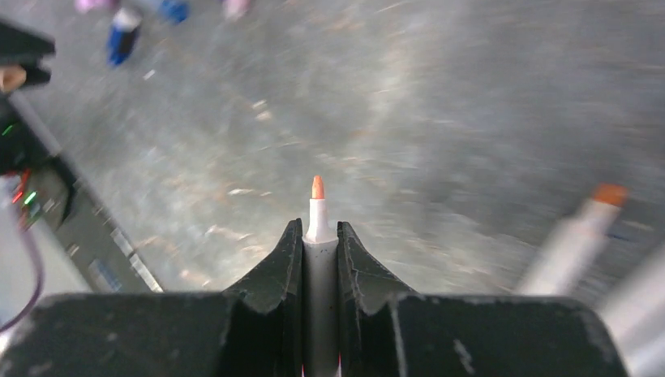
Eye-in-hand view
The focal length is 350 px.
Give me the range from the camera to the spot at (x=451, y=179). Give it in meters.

0.165 m

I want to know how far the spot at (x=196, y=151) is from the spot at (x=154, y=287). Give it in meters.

0.158 m

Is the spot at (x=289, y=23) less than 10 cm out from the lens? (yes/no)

no

